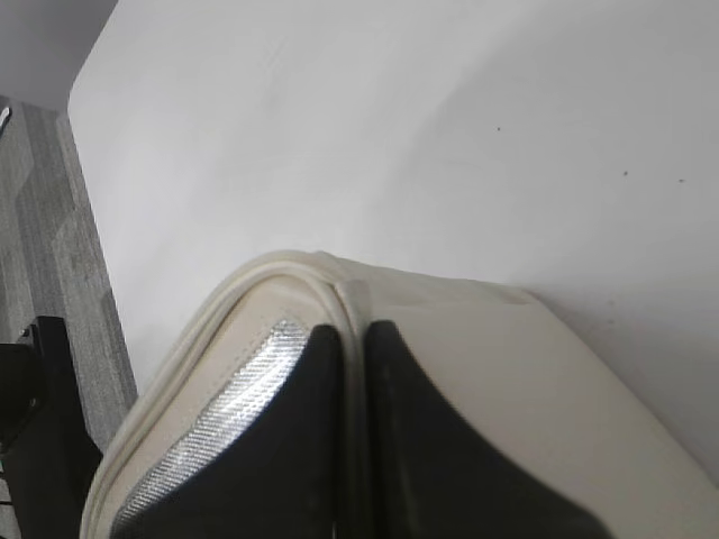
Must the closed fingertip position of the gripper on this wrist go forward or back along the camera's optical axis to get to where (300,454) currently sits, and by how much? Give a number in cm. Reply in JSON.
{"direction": "back", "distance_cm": 5.0}

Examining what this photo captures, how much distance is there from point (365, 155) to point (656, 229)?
5.35 inches

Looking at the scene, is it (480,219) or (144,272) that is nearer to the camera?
(480,219)

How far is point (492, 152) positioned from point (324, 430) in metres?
0.165

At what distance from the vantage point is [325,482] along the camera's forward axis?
66 millimetres

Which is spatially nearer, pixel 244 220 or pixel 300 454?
pixel 300 454

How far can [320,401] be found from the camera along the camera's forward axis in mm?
85

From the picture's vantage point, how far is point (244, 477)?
0.066 m

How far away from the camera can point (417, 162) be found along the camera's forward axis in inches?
9.64

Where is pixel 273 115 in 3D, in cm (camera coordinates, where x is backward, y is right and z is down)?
(-32.3, -5.2, -7.9)

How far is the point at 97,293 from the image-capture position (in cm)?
168.0

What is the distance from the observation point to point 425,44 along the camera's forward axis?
0.249 meters

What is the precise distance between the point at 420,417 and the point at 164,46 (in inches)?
16.90

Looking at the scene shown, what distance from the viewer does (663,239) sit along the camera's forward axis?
0.571 feet

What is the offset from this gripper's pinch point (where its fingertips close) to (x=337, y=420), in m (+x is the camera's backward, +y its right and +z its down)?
(0.034, -0.003, 0.002)

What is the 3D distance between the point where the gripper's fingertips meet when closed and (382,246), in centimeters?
13.7

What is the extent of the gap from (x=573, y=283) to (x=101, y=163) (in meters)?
0.428

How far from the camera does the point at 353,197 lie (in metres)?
0.270

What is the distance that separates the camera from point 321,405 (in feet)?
0.275

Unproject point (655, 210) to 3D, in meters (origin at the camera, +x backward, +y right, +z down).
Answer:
(-0.176, 0.093, -0.012)

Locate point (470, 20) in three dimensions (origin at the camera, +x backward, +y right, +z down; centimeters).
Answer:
(-23.4, 4.6, -9.7)

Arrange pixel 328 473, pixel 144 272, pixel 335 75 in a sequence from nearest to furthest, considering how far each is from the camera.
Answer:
pixel 328 473
pixel 335 75
pixel 144 272

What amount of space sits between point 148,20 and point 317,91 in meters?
0.244

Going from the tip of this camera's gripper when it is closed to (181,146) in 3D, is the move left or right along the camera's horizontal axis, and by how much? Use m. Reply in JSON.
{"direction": "left", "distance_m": 0.127}

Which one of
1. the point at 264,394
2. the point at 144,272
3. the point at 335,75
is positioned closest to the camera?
the point at 264,394

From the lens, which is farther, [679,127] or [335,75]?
[335,75]
